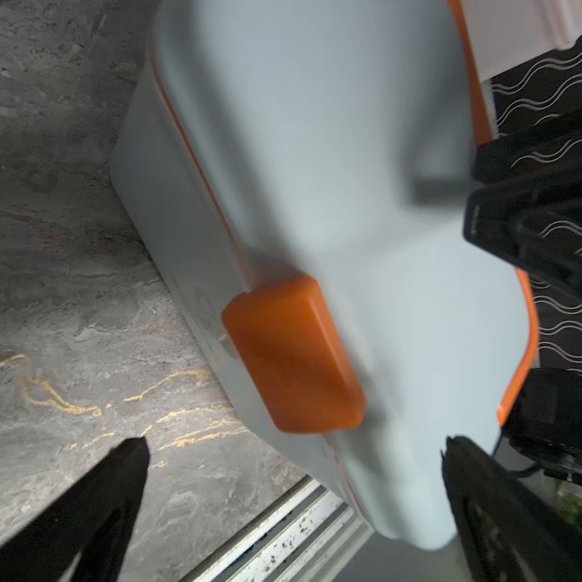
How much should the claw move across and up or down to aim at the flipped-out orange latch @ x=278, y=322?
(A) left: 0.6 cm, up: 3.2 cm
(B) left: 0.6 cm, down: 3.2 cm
A
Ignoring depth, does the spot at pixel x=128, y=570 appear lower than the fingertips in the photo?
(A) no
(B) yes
B
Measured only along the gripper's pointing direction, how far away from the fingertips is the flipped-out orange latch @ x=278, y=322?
1.9 cm
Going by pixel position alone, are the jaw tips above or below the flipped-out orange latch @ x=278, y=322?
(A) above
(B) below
B
